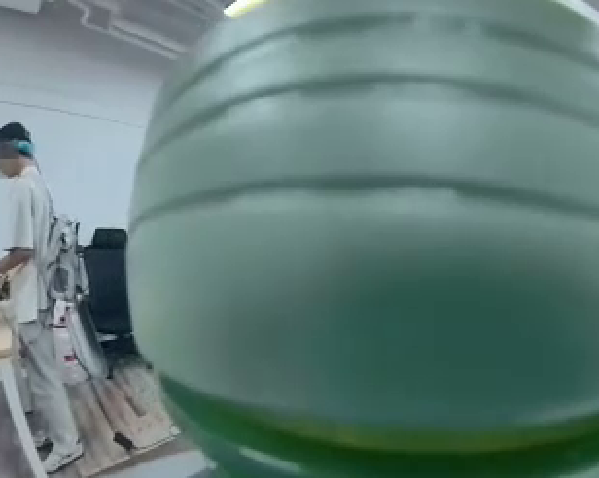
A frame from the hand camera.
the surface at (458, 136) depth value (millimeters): 92
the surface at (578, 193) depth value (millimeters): 73
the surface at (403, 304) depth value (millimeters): 86
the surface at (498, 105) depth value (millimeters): 122
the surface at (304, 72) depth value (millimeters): 118
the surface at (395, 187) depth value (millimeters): 94
